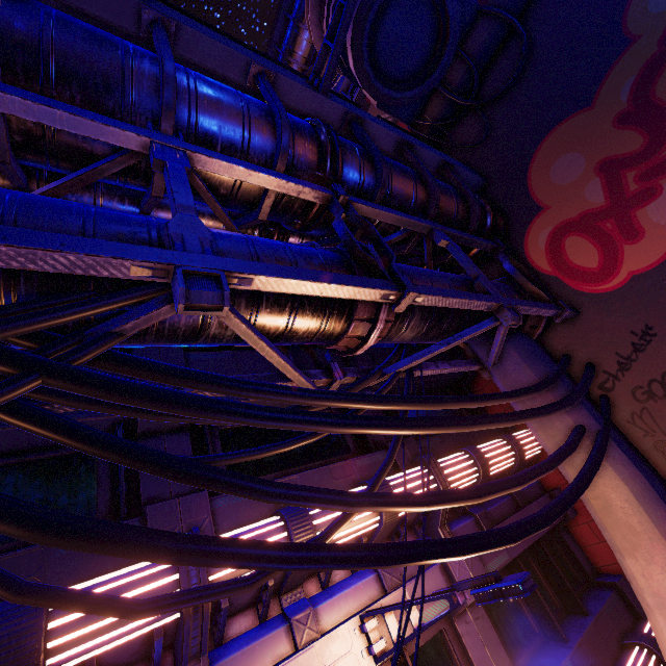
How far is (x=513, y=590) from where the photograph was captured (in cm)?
337

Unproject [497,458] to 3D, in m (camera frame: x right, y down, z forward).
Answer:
(4.28, 3.25, 8.63)

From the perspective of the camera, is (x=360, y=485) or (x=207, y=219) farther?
(x=360, y=485)

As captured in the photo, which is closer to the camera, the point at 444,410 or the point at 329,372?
the point at 329,372

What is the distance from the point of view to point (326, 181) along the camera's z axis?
5477 millimetres

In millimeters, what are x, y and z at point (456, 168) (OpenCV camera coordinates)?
(3194, -4272, 8625)

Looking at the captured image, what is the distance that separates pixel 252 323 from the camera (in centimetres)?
373

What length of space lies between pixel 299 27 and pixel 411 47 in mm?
27902

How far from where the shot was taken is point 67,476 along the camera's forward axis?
5.36 meters

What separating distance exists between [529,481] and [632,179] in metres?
6.79

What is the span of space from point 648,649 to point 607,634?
672 mm

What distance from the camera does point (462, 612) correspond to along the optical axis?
259 inches

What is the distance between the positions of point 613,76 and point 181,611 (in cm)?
1236

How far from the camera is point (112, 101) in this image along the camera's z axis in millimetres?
3801

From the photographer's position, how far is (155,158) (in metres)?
3.55

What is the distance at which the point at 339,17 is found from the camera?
580 cm

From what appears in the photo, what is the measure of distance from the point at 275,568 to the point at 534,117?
35.9ft

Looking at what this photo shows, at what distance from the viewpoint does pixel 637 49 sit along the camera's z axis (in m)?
6.90

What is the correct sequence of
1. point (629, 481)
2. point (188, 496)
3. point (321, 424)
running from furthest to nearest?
point (629, 481)
point (188, 496)
point (321, 424)

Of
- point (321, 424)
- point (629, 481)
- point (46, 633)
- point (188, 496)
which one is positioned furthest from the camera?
point (629, 481)

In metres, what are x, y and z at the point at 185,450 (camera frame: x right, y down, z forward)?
(-2.73, 2.17, 6.16)

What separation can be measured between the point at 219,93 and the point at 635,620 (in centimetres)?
1379

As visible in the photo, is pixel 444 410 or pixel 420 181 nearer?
pixel 420 181
